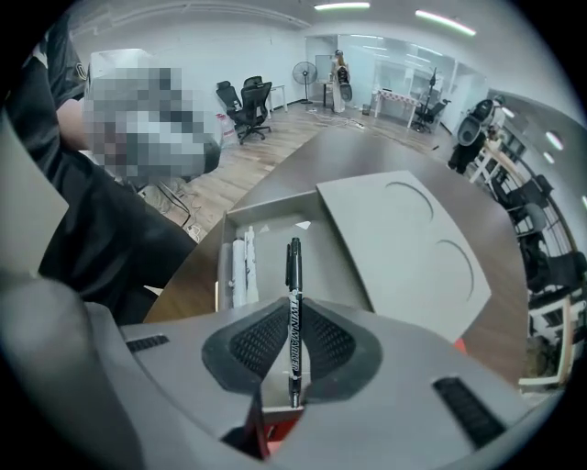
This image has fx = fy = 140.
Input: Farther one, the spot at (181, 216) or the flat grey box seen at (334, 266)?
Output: The spot at (181, 216)
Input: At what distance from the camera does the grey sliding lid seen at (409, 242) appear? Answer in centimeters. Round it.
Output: Around 13 centimeters
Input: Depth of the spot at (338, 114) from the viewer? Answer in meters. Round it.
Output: Around 2.73 meters
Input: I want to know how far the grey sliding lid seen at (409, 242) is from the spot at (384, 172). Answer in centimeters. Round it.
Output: Around 22 centimeters
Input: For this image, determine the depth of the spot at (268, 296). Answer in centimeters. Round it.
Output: Around 16 centimeters
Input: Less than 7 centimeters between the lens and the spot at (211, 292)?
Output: Nope
